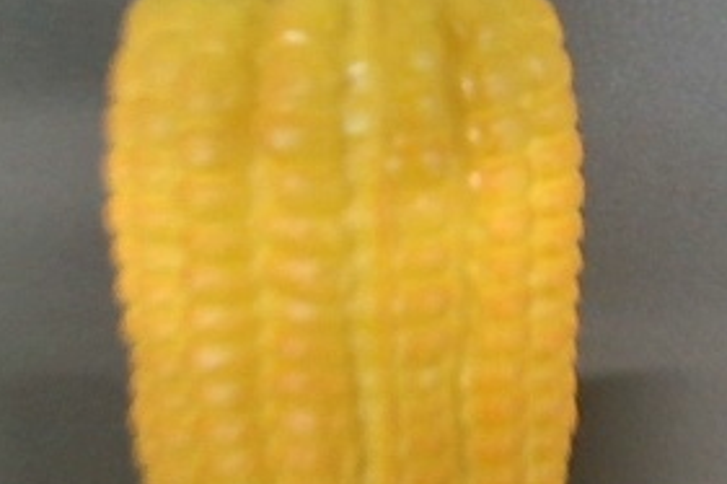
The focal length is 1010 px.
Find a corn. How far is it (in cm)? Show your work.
Position in the image: (345, 187)
Edge pixels: (109, 186), (580, 186)
Apparent span = 580 - 109 = 471 px
Actual span: about 5.0 cm
Depth = focal length * actual span / apparent span = 1010 * 5.0 / 471 = 10.7 cm
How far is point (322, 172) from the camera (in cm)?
9.9
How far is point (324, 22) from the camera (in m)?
0.105
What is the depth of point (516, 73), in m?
0.106
